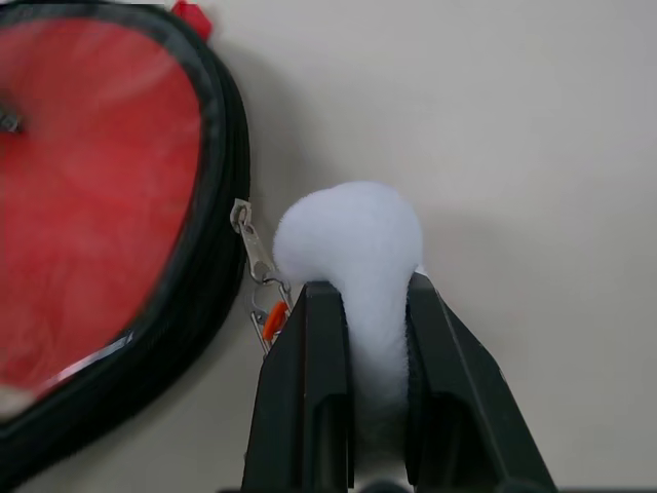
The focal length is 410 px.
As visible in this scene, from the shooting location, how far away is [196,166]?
134 millimetres

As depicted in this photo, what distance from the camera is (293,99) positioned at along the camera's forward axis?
0.550 ft

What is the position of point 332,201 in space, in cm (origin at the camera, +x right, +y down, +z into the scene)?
(0.2, -0.9, 7.9)

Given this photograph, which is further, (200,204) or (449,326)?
(200,204)

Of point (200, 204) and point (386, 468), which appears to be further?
point (200, 204)

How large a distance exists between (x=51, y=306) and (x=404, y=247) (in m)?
0.12

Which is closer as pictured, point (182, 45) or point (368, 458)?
point (368, 458)

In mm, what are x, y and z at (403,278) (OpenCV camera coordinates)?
(14, 6, 72)

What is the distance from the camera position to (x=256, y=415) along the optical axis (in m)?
0.06

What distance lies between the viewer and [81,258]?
13.5cm

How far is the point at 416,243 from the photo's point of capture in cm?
7.9

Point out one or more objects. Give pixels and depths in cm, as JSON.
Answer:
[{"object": "white fluffy pompom", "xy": [349, 235], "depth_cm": 7.3}]

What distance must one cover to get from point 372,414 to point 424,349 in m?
0.01

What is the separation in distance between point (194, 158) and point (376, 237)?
0.284 feet

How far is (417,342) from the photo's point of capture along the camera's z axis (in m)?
0.06

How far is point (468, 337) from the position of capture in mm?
65

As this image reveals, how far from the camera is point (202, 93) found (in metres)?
0.14
